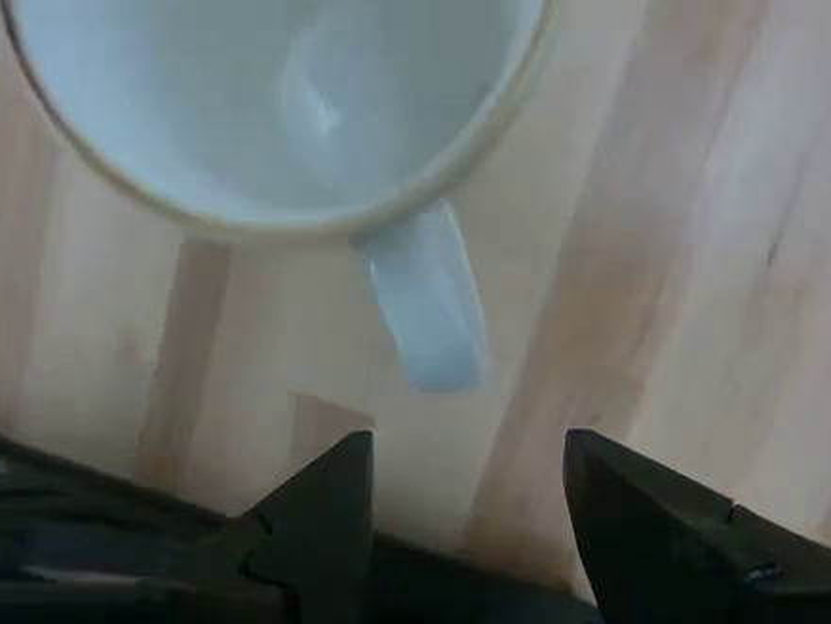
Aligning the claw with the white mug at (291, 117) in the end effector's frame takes 5.2 cm left and 5.5 cm up.
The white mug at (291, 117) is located 15.3 cm from the end effector's fingertips.
